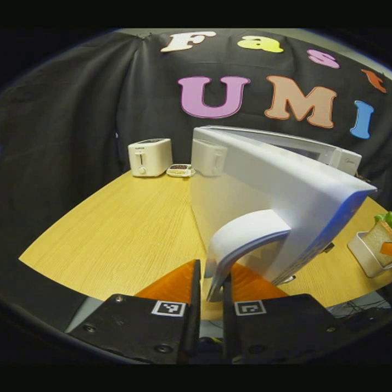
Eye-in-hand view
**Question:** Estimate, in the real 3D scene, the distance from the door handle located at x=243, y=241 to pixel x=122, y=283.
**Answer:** 9.0 inches.

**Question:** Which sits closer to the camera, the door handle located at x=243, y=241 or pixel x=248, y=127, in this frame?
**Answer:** The door handle located at x=243, y=241.

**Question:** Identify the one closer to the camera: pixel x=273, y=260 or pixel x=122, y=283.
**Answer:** Pixel x=273, y=260.

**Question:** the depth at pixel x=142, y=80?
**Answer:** 24.4 inches.

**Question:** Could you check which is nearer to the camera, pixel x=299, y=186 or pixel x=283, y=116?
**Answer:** Pixel x=299, y=186.

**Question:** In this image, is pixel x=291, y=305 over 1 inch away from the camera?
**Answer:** Yes.

